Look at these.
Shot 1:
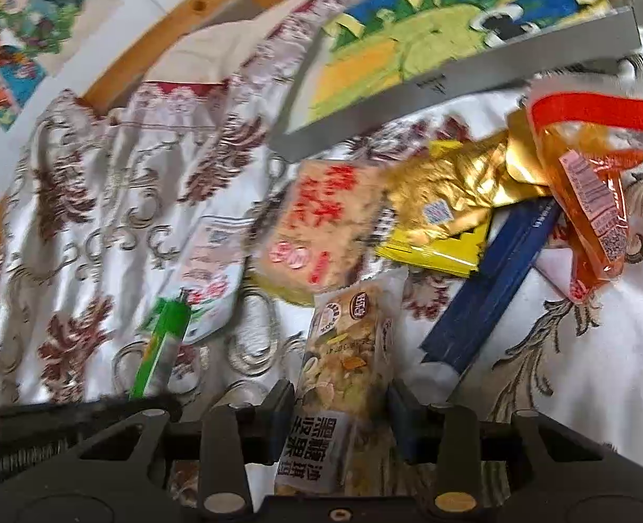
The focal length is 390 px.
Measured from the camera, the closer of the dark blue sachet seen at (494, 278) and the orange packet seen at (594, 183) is the orange packet.
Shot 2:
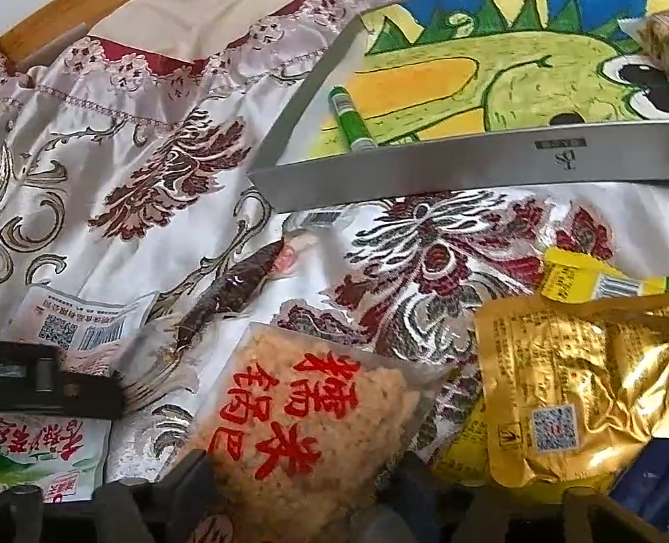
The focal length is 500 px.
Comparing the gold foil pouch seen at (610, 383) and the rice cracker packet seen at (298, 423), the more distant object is the rice cracker packet.
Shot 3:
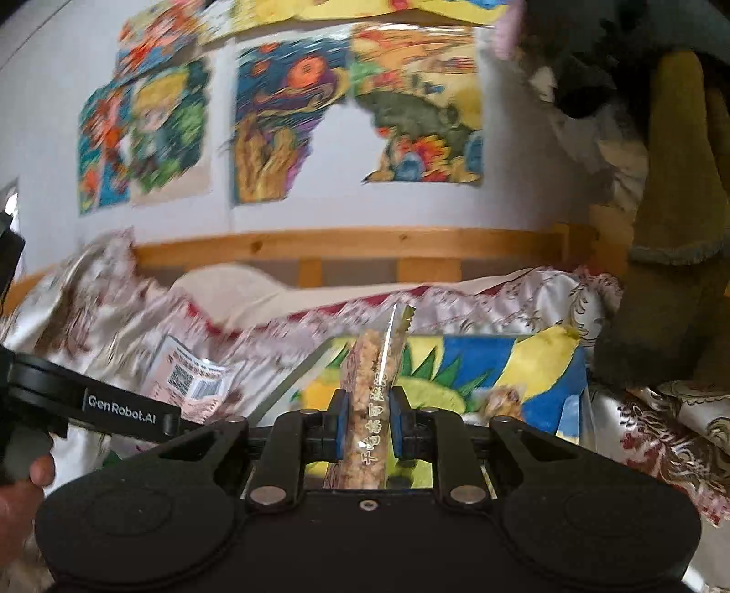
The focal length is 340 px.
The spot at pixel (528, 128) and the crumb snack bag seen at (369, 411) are 68.7cm apart.
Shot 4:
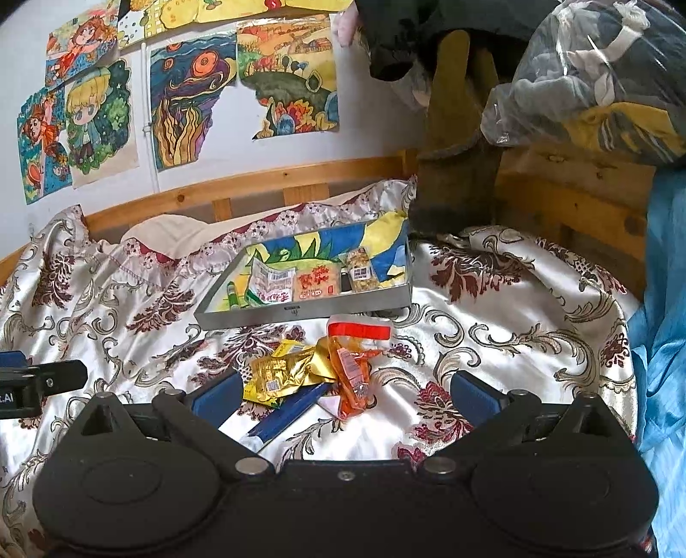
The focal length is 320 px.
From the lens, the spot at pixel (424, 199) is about 47.9cm away.
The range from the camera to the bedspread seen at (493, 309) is 37.8cm.
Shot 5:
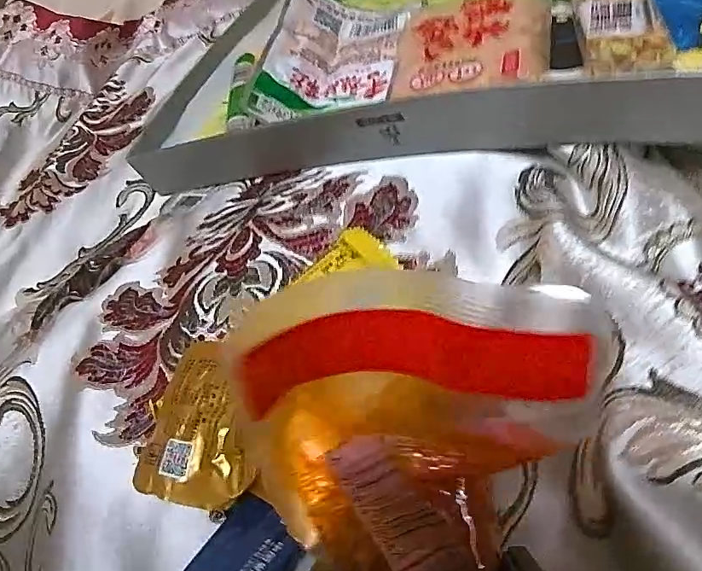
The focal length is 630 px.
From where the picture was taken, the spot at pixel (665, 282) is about 18.9cm away.
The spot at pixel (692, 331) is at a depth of 17.1cm.
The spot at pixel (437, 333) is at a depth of 10.5cm.
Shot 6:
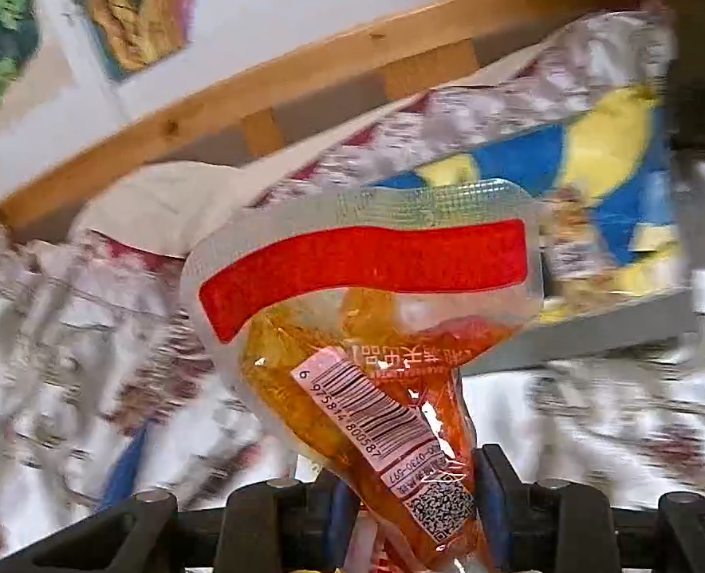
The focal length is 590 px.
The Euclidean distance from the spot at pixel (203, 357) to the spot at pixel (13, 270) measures 34.4cm.
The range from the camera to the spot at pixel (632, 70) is 48.2cm.
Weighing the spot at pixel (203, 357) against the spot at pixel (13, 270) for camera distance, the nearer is the spot at pixel (203, 357).
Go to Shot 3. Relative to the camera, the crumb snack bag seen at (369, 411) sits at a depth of 12.5cm.
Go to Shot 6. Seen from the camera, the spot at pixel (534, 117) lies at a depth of 57.9cm.
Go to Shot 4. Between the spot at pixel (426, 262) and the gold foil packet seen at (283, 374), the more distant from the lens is the spot at pixel (426, 262).
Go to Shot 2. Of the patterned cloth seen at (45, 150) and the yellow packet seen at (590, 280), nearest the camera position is the yellow packet.
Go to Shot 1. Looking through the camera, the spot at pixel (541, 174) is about 17.5cm away.
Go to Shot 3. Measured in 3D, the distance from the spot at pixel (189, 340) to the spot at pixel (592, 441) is 57.3cm.
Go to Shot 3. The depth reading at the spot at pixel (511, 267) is 60.7cm.
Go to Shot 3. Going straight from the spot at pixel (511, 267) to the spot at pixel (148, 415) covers 62.0cm.
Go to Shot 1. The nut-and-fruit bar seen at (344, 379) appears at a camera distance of 13.1cm.
